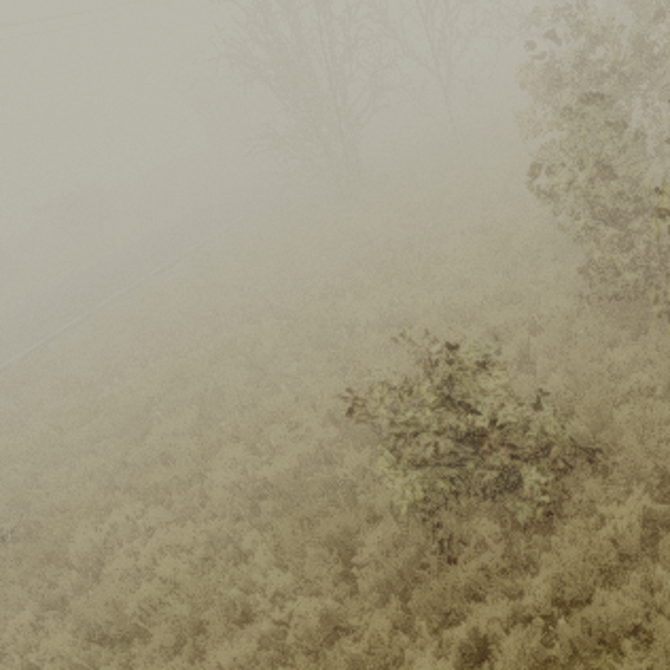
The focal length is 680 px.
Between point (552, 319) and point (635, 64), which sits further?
point (635, 64)

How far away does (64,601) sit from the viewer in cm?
940

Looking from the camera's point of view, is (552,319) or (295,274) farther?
(295,274)

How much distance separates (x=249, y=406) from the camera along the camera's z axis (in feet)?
40.5

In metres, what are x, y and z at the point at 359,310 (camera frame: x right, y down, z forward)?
(0.58, -0.44, 13.42)

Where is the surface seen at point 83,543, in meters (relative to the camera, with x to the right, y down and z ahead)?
(-3.27, 2.86, 9.82)

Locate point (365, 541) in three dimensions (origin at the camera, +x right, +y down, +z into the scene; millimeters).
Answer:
(355, 2168, 7007)

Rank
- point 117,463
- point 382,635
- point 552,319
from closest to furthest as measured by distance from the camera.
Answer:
point 382,635
point 552,319
point 117,463

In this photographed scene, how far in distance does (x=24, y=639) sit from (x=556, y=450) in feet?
21.7

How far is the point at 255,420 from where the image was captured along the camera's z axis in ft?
37.7

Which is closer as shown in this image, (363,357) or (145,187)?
(363,357)

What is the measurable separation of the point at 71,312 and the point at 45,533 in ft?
49.6

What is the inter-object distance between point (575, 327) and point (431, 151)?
65.6 feet

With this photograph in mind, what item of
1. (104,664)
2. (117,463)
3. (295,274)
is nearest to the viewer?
(104,664)

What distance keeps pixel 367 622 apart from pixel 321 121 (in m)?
20.7

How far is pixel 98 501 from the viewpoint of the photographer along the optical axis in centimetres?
1098

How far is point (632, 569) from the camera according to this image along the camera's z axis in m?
5.88

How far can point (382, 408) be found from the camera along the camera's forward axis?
674cm

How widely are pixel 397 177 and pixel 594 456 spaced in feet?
63.5

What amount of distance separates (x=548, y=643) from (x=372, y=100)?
20.4 m

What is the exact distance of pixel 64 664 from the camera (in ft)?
26.3

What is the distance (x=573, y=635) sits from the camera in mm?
5299
